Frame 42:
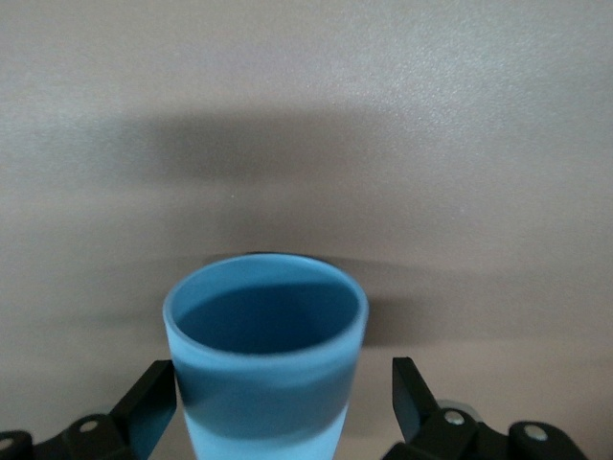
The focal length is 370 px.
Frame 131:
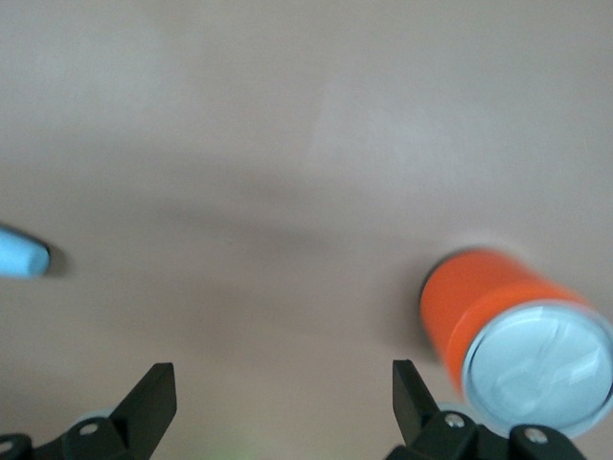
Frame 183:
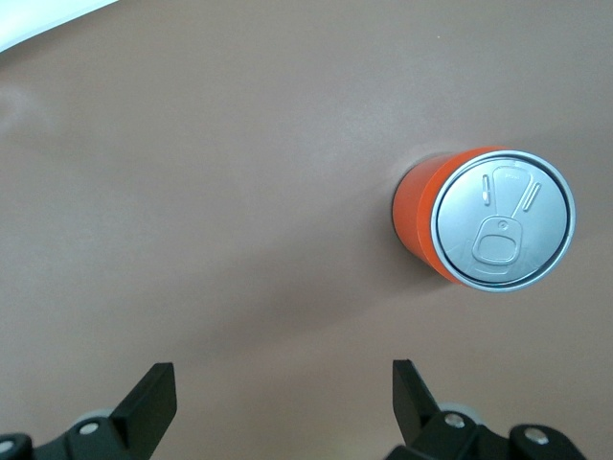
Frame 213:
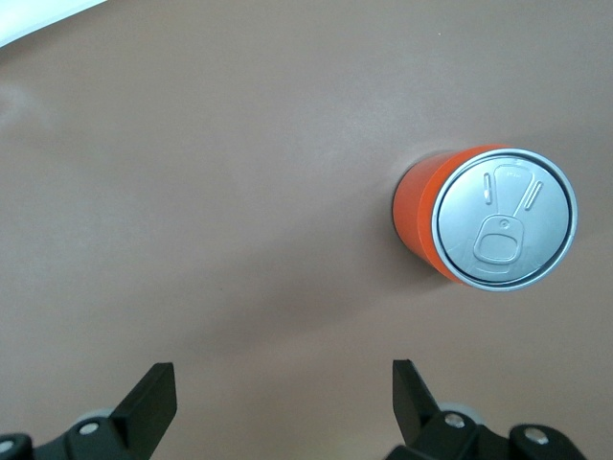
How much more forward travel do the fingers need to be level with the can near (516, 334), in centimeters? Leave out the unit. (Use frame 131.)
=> 22.2
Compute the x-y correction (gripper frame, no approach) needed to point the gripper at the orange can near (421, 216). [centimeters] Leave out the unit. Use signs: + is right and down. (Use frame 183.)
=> 15.3, -4.4
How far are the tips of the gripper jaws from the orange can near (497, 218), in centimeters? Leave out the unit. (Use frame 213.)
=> 35.1
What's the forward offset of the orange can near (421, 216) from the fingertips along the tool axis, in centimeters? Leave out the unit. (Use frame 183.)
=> 29.8
